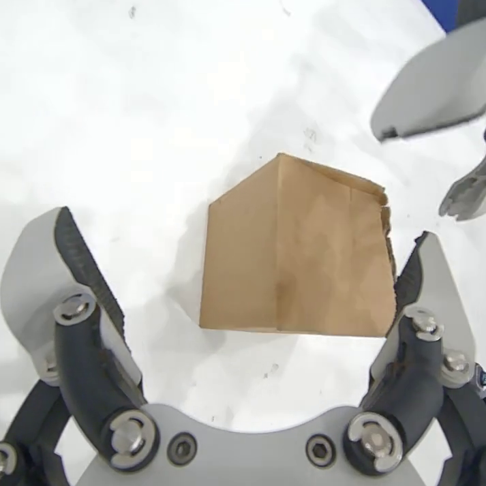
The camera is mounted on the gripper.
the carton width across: 10.7 centimetres
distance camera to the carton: 14.3 centimetres
